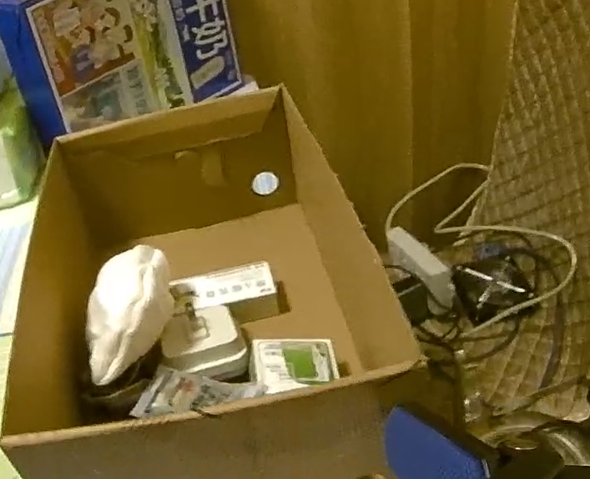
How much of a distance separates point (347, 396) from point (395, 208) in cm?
79.9

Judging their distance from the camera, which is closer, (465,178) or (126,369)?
(126,369)

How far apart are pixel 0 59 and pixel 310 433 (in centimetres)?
65.3

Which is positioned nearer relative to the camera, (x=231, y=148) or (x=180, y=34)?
(x=231, y=148)

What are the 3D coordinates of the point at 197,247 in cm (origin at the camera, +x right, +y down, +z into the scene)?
(-9.2, 0.7, 58.5)

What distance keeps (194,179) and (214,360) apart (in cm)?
20.3

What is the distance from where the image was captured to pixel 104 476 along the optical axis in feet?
0.958

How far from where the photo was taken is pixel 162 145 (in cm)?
54.6

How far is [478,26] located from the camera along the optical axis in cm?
94.5

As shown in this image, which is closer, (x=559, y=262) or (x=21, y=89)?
(x=21, y=89)

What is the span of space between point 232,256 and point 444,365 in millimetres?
424

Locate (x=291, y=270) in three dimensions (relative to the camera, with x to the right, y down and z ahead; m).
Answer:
(-0.003, 0.027, 0.548)

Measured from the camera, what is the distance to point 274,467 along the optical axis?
0.314 meters

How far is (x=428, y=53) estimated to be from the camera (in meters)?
0.952

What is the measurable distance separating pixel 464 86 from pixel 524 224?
0.838 feet

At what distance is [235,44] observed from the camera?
32.01 inches

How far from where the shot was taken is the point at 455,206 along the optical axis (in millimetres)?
1113

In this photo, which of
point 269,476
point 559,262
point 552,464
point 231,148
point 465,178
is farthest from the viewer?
point 465,178

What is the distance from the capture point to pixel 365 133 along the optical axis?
1.009 meters

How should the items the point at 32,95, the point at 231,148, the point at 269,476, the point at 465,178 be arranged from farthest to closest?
the point at 465,178 > the point at 32,95 > the point at 231,148 > the point at 269,476

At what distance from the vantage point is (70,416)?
0.378 meters

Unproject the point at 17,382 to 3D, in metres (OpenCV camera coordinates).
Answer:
(-0.149, 0.079, 0.312)

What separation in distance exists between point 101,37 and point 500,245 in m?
0.667
